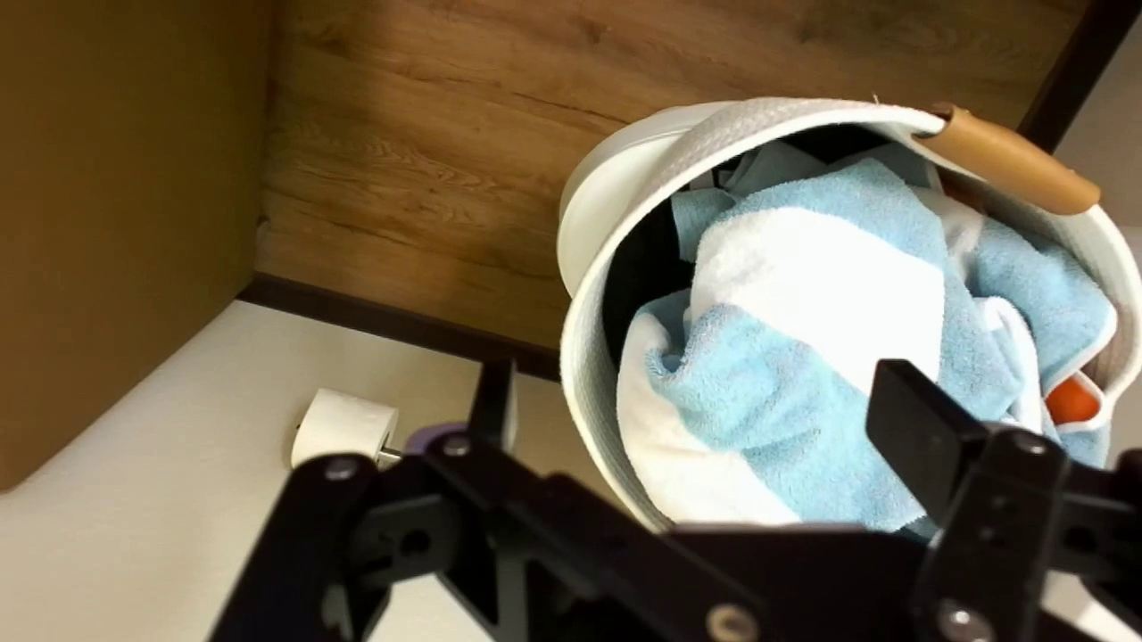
How long is the tan handle in reality?
A: 0.035 meters
B: 0.062 meters
C: 0.110 meters
D: 0.019 meters
C
Checking: how far is the cloth from my camera right now?
A: 0.429 meters
B: 0.823 meters
A
